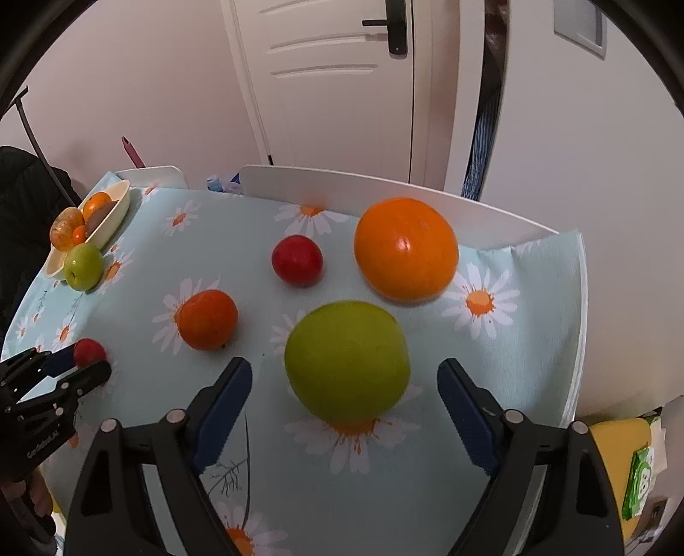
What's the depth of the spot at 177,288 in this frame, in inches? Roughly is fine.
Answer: 7 inches
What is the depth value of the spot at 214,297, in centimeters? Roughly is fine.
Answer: 13 centimeters
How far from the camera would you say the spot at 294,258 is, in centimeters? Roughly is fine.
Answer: 15 centimeters
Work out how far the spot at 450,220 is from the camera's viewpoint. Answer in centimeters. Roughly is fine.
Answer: 16 centimeters
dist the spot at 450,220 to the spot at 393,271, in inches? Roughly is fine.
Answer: 3 inches
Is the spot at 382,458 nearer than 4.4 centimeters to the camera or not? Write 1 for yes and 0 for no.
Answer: 0
